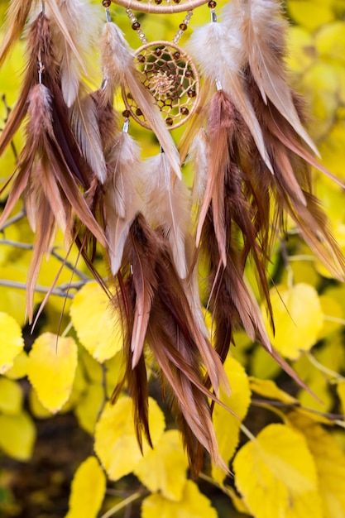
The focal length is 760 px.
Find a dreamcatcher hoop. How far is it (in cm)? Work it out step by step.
Location: (165, 83)
Edges: (160, 40), (171, 129)
Apparent size = sqrt((171 - 160)^2 + (129 - 40)^2) = 90 px
Actual size: about 5.4 cm
Distance = focal length * actual size / apparent size = 760 * 5.4 / 90 = 45.6 cm
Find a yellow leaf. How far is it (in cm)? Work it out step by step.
Location: (227, 419)
Edges: (218, 482), (237, 361)
Apparent size = sqrt((237 - 218)^2 + (482 - 361)^2) = 122 px
Actual size: about 9.1 cm
Distance = focal length * actual size / apparent size = 760 * 9.1 / 122 = 56.7 cm
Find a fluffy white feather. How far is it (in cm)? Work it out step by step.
Location: (131, 81)
Edges: (103, 28), (179, 177)
Apparent size = sqrt((179 - 103)^2 + (177 - 28)^2) = 167 px
Actual size: about 9.6 cm
Distance = focal length * actual size / apparent size = 760 * 9.6 / 167 = 43.7 cm
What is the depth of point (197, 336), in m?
0.458
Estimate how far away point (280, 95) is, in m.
0.450
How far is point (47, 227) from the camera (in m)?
0.454
